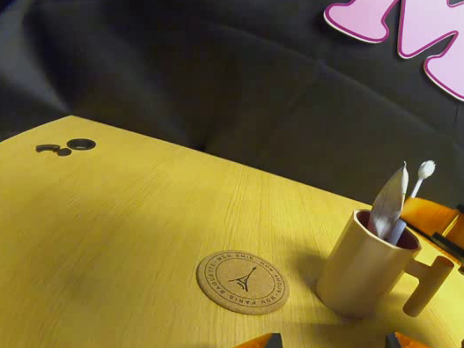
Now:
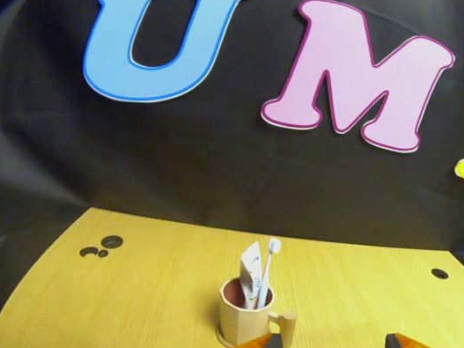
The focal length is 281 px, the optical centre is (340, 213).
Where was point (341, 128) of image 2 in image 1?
[405, 52]
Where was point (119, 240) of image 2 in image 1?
[90, 144]
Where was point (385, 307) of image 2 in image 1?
hidden
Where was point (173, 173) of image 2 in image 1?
[190, 70]
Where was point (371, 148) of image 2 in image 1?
[430, 85]
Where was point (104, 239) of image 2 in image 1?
[72, 140]
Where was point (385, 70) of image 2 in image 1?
[458, 13]
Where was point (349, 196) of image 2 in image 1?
[390, 140]
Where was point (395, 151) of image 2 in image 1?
[453, 97]
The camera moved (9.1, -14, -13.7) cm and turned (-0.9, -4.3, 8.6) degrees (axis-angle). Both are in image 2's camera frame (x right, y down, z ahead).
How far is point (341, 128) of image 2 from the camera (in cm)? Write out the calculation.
Same point in image 1: (405, 52)
Lens distortion: too large to triangulate
Estimated depth ≈ 53.7 cm
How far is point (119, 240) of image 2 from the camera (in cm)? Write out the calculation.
Same point in image 1: (90, 144)
Lens distortion: too large to triangulate
Estimated depth ≈ 47.1 cm
